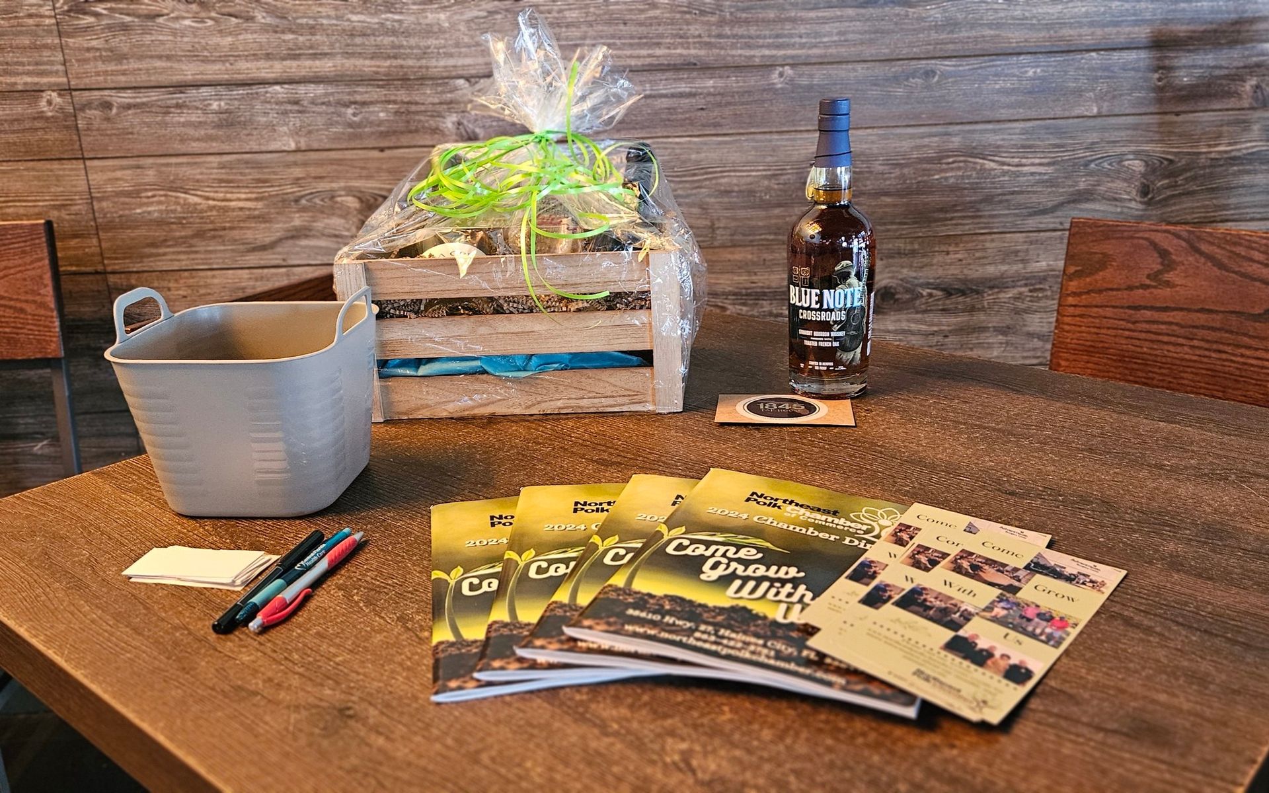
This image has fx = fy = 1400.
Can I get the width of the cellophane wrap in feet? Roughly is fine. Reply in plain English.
I'd estimate 1 foot.
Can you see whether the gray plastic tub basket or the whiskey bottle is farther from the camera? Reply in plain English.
The whiskey bottle, it's more distant.
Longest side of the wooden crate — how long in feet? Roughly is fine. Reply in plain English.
Roughly 1 foot at its longest.
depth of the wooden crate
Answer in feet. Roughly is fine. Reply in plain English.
I'd estimate 4 feet.
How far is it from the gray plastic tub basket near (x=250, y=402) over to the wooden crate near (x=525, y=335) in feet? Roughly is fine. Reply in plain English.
Just about 1 foot.
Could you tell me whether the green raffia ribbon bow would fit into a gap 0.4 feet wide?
nope
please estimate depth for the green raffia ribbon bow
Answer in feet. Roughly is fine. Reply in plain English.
The green raffia ribbon bow sits about 4 feet away.
